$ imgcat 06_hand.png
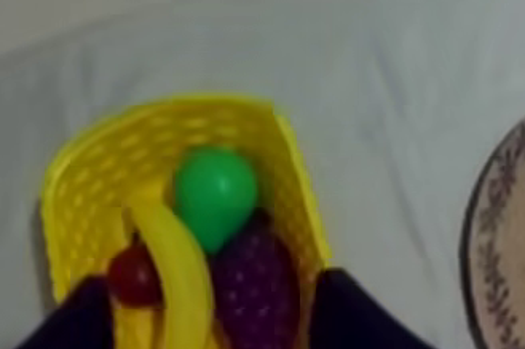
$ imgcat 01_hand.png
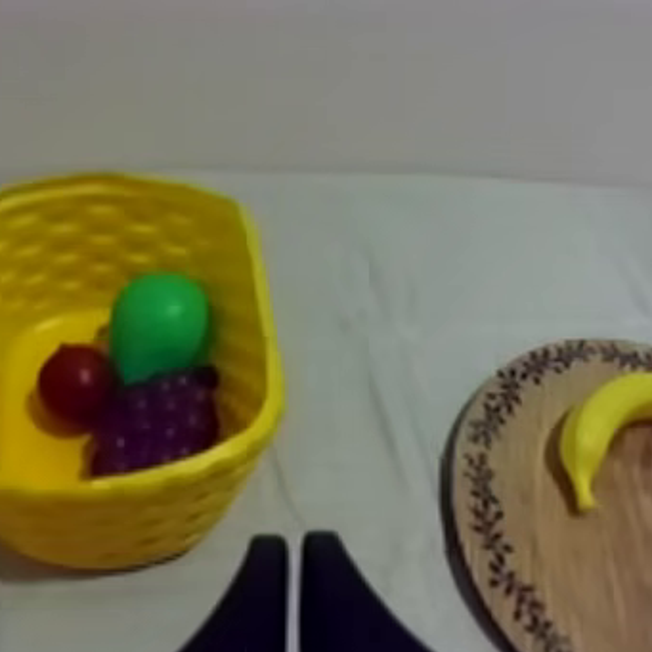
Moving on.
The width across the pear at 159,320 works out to 61 mm.
